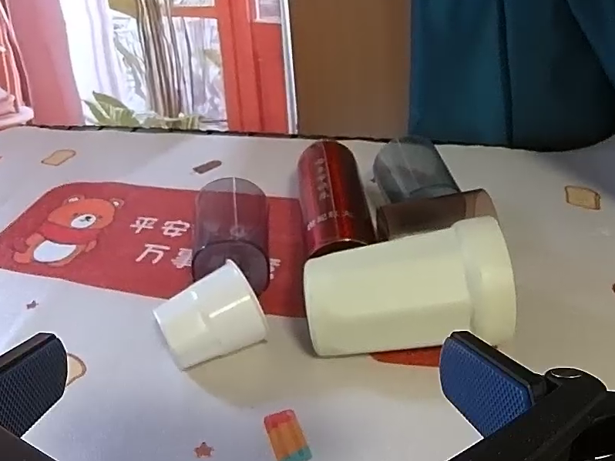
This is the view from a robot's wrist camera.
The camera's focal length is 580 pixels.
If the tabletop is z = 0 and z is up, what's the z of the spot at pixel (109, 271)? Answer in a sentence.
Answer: It's 0.0 inches up.
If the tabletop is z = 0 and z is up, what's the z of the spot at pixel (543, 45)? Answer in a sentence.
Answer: Its height is 5.6 inches.
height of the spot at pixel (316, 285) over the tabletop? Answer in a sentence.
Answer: It's 2.4 inches up.
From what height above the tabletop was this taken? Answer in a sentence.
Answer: It's 12.0 inches up.
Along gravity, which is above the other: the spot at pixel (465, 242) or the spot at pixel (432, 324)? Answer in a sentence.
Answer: It's the spot at pixel (465, 242).
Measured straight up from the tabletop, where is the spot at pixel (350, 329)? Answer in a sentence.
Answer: Its height is 1.6 inches.
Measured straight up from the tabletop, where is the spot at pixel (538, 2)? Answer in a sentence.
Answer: It's 7.6 inches up.
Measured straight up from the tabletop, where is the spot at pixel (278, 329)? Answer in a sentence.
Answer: Its height is 0.0 inches.
